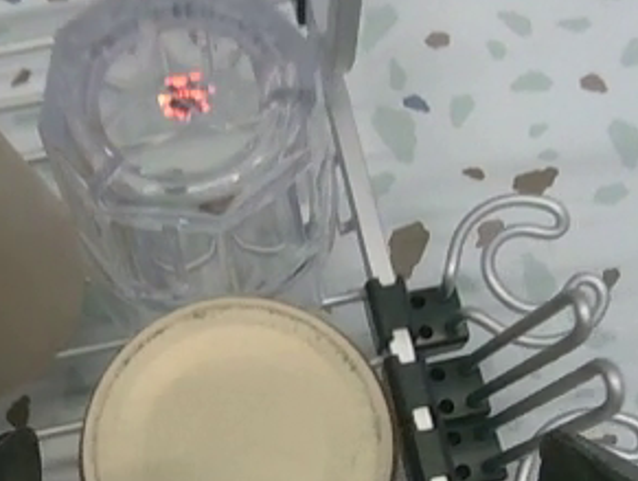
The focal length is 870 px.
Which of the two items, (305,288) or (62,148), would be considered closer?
(62,148)

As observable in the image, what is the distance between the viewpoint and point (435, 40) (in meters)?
0.370

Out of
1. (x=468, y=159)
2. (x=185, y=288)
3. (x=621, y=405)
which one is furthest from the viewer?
(x=468, y=159)

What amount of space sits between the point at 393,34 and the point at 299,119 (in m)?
0.181

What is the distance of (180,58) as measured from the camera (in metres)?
0.208

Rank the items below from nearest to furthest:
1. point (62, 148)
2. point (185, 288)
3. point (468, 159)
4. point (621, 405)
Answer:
point (62, 148)
point (185, 288)
point (621, 405)
point (468, 159)

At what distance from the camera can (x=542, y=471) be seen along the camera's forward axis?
0.145 metres

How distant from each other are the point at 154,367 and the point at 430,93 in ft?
0.711

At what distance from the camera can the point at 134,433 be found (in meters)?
0.171

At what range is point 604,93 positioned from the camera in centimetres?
36.2

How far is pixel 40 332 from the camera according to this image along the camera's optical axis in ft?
0.829

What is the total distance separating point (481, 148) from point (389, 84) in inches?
1.80

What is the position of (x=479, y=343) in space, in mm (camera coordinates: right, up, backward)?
(56, -36, -302)

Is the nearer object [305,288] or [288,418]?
[288,418]

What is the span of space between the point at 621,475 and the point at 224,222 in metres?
0.111

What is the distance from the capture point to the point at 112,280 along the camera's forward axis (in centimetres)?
23.6

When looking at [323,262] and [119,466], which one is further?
[323,262]

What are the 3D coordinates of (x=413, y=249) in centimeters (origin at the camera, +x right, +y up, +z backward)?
(3.6, -0.4, -33.2)

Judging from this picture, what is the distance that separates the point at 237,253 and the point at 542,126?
186mm

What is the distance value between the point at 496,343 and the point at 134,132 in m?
0.108

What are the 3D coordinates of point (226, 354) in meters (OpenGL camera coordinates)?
(-0.019, -0.024, -0.179)

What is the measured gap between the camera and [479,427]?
0.809 ft

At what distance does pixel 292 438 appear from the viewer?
0.565ft
